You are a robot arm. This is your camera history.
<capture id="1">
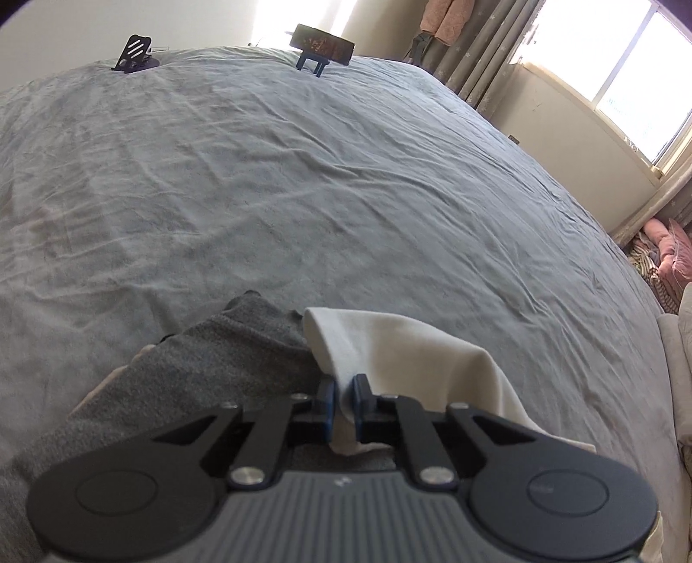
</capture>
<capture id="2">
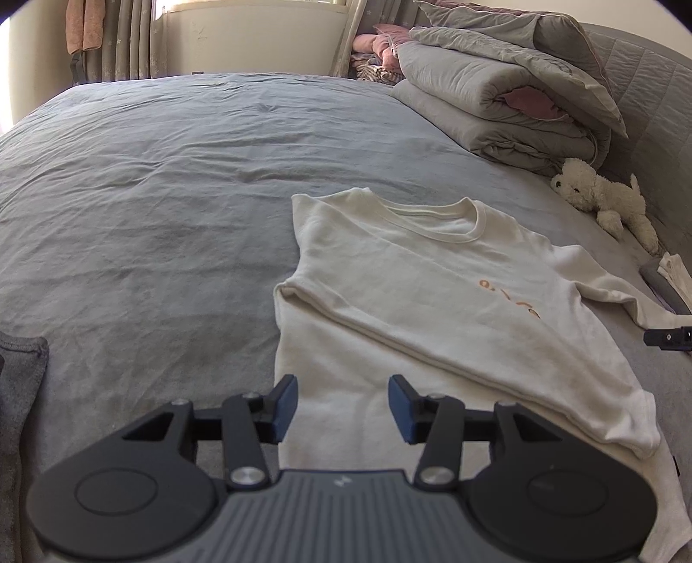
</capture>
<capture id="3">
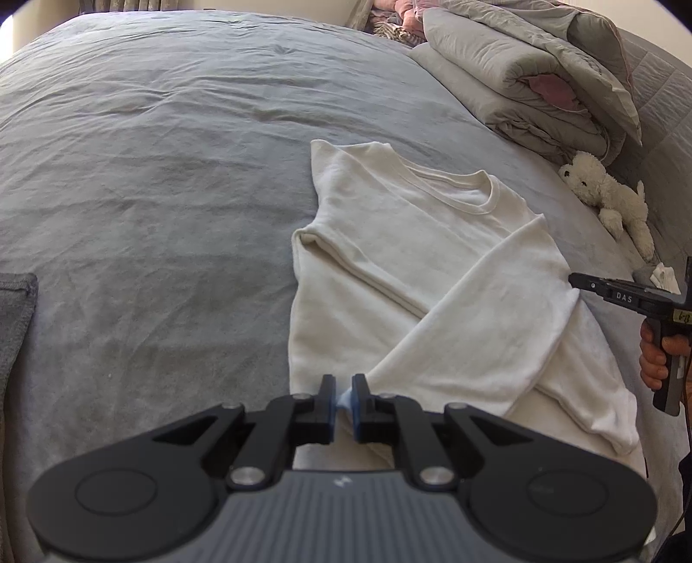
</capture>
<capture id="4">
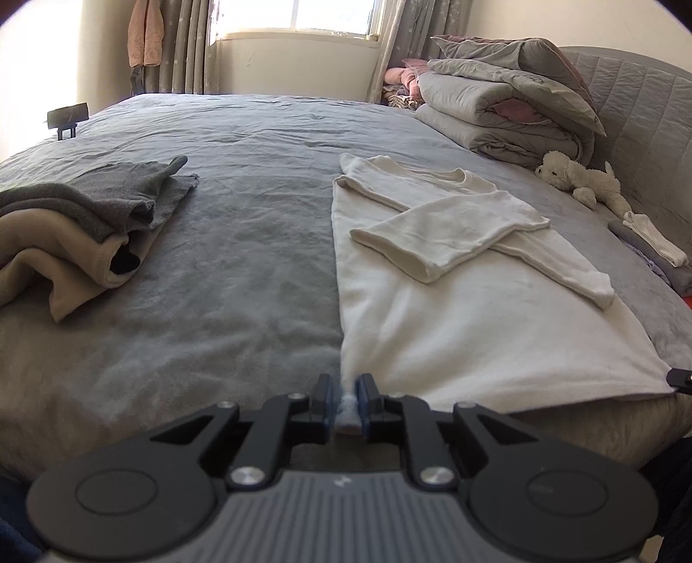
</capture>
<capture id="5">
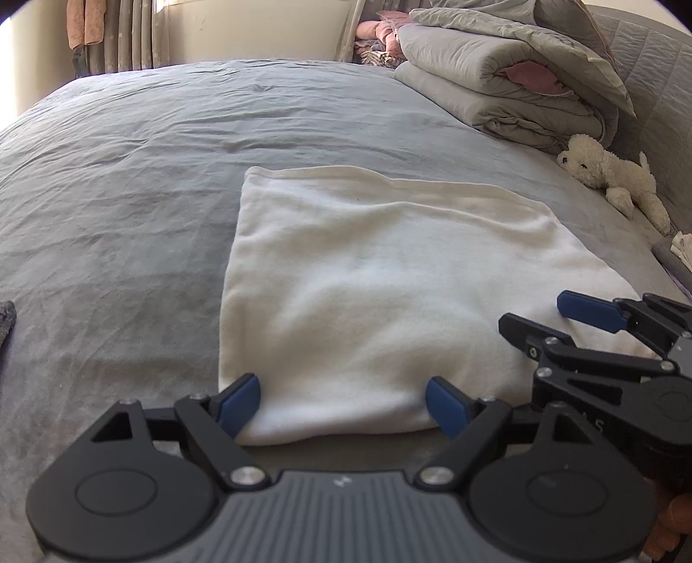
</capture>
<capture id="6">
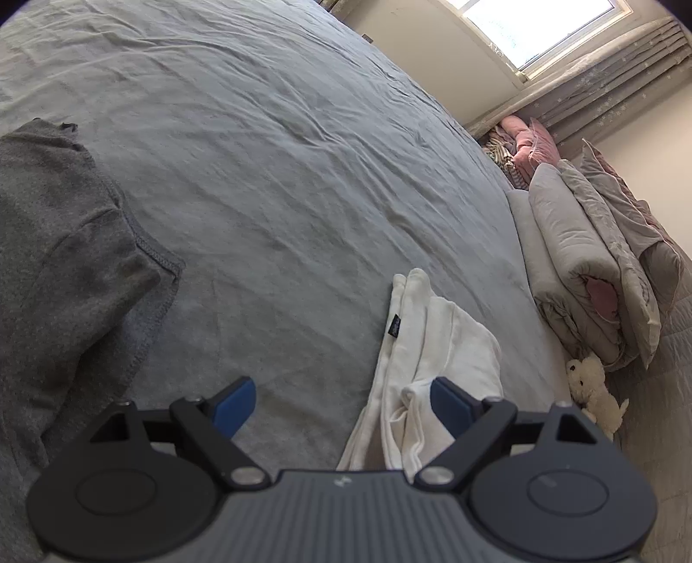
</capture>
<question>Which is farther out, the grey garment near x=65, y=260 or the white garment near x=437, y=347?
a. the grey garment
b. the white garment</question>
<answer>b</answer>
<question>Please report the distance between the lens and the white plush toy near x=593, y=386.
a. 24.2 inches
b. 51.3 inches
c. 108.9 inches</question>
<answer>a</answer>
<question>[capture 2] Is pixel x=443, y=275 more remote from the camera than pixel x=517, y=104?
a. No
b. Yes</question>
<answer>a</answer>
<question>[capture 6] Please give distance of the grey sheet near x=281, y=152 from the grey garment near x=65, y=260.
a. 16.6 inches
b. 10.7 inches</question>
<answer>b</answer>
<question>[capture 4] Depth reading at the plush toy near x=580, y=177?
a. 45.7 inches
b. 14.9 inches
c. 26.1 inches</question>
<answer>c</answer>
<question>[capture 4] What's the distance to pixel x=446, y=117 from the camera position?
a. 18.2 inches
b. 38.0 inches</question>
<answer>b</answer>
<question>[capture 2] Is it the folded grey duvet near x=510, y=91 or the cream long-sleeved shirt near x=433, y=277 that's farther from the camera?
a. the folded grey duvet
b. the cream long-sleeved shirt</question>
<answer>a</answer>
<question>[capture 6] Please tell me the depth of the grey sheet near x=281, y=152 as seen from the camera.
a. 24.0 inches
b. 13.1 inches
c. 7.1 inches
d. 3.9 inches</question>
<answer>b</answer>
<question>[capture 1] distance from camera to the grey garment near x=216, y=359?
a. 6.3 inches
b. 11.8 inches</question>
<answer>a</answer>
